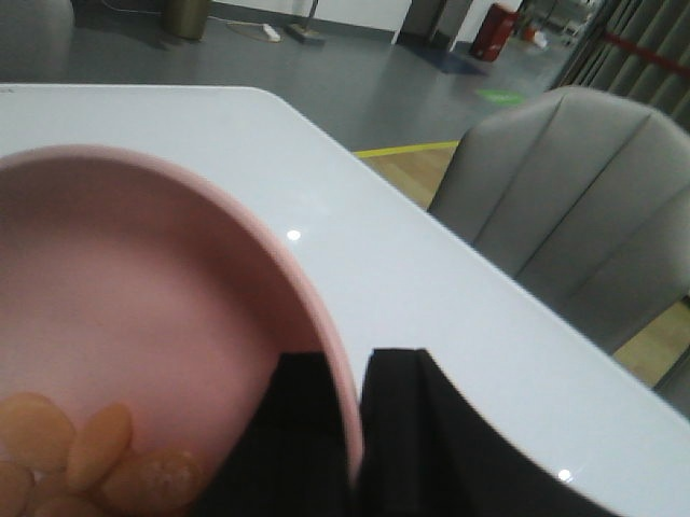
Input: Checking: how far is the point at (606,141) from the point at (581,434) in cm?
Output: Around 69.2 cm, point to point.
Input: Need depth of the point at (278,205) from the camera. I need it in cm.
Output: 59.1 cm, roughly.
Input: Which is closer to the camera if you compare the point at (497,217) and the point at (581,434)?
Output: The point at (581,434) is closer.
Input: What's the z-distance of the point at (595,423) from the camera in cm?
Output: Estimated at 48.4 cm.
